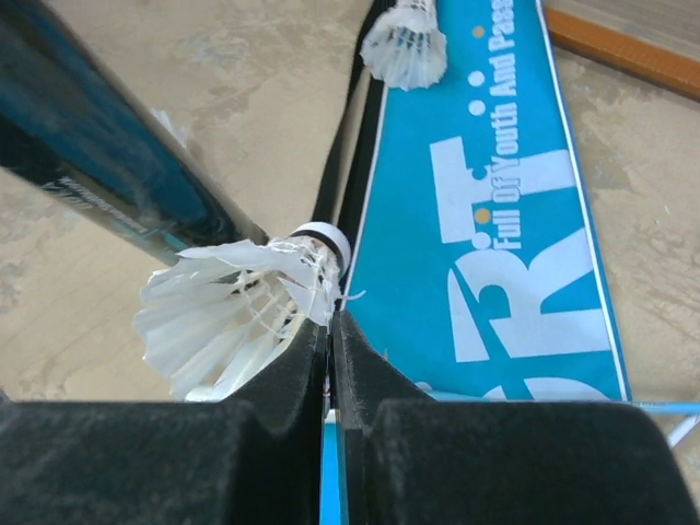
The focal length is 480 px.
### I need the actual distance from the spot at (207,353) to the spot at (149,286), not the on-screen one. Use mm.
27mm

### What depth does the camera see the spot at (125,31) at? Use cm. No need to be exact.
50cm

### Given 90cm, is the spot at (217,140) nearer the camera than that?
yep

